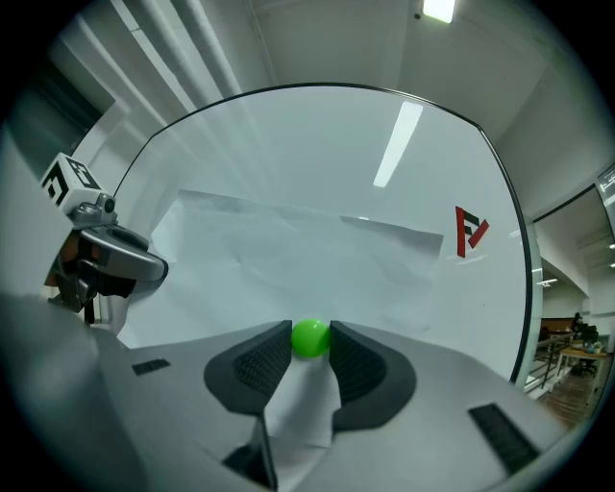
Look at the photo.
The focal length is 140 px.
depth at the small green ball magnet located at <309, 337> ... 10.1 centimetres
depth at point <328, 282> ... 12.5 centimetres
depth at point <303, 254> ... 13.2 centimetres
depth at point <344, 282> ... 12.4 centimetres
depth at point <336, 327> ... 9.6 centimetres
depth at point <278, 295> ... 12.3 centimetres
